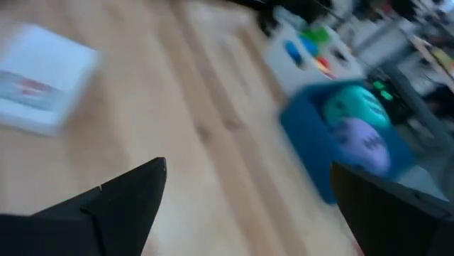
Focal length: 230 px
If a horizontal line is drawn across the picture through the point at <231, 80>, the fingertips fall below it.
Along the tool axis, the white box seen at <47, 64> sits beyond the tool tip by 116 mm.
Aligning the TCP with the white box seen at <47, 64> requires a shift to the left.
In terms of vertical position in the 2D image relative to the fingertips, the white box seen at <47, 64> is further up.
